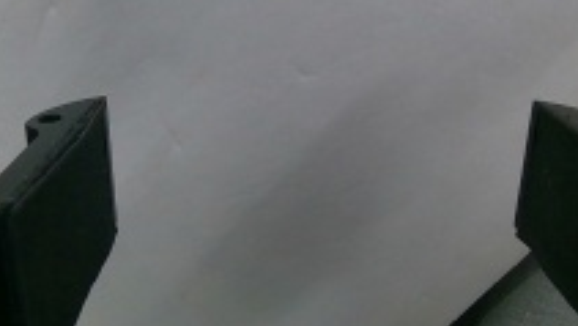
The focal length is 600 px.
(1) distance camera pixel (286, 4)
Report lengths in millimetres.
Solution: ~134 mm
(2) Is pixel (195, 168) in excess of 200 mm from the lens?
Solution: no
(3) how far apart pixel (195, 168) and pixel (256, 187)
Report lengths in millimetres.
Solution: ~16 mm
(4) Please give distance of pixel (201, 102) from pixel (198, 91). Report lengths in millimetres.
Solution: ~3 mm
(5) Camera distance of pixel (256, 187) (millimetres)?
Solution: ~148 mm
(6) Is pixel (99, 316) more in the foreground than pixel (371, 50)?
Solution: no
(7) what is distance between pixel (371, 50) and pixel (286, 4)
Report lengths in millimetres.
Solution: ~22 mm
